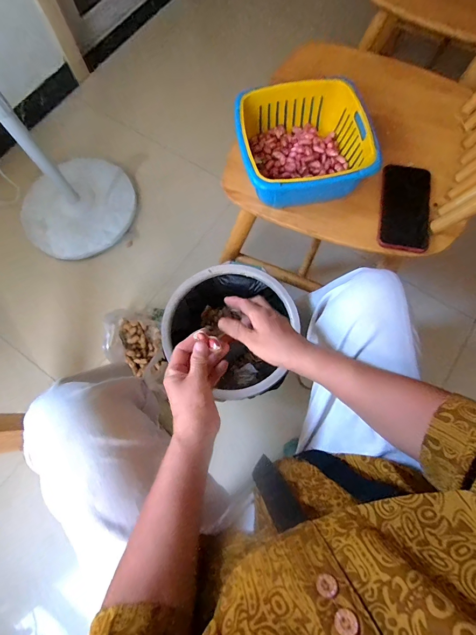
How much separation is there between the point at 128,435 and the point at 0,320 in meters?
0.798

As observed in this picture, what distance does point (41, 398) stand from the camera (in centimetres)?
38.9

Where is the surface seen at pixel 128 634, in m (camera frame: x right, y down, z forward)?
(-0.087, 0.252, 0.253)

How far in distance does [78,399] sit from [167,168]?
917 millimetres

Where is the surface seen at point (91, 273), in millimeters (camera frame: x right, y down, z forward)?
(-441, -132, 957)

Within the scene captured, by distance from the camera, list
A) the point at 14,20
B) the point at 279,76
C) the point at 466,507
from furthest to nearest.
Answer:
the point at 14,20 > the point at 279,76 > the point at 466,507

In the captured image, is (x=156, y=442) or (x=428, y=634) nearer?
(x=428, y=634)

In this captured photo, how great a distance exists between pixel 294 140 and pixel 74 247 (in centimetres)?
74.2

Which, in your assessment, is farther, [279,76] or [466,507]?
[279,76]

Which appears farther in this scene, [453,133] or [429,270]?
[429,270]

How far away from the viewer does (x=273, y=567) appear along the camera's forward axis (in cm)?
21.4

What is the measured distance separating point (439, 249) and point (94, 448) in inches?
21.93

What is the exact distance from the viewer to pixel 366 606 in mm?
184

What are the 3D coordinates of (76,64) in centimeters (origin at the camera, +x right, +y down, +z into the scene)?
(-59.8, -93.7, 117.6)

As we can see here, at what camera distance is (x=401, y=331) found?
0.404 metres

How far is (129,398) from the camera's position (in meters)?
0.458

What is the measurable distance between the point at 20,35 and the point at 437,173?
4.394 ft

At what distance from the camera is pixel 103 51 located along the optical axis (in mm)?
1514

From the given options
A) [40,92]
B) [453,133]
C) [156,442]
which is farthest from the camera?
[40,92]

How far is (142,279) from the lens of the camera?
95.4cm

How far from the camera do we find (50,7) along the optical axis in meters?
1.047

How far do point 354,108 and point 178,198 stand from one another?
66.4 centimetres

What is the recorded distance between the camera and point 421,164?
565mm
